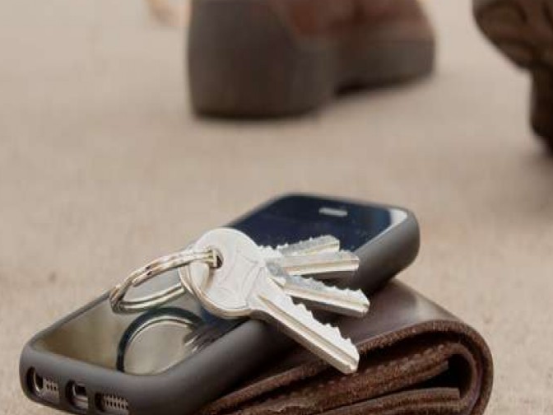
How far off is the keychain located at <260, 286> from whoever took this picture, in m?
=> 0.546 meters
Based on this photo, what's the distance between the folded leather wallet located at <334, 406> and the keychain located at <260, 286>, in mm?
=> 36 millimeters
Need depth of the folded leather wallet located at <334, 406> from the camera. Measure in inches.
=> 21.7 inches
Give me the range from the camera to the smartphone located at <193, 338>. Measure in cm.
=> 54.1 centimeters
